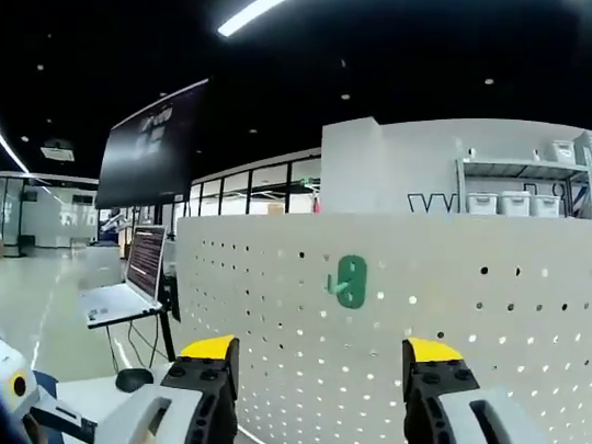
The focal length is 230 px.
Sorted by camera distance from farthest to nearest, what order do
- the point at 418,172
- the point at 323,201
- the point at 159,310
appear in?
1. the point at 323,201
2. the point at 418,172
3. the point at 159,310

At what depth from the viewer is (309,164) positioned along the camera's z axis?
383.9 cm

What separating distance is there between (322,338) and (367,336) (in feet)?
0.150

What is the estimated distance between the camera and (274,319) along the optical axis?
0.231m

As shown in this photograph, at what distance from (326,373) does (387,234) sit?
14.5cm

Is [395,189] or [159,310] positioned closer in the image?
[159,310]

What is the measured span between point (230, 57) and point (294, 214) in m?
2.528

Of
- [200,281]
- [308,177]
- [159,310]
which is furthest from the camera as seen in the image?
[308,177]

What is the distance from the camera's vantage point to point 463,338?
0.395ft

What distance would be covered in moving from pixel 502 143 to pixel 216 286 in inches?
114.93

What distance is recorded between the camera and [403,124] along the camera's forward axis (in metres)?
2.465

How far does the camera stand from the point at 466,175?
1893 mm

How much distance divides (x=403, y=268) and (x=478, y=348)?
90mm

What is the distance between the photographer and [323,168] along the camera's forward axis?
9.620ft

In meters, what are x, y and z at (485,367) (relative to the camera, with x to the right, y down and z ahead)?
(0.139, 0.109, 0.103)

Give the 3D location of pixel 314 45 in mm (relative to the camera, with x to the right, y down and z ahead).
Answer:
(127, -1710, 1762)

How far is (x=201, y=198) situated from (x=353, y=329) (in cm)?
591.8

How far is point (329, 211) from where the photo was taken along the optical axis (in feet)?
9.252

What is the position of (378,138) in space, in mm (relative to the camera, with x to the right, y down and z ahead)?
(1004, -1047, 2621)

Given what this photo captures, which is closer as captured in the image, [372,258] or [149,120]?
[372,258]

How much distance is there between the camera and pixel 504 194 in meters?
1.313

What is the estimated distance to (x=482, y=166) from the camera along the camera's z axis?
61.62 inches

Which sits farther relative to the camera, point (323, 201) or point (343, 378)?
point (323, 201)
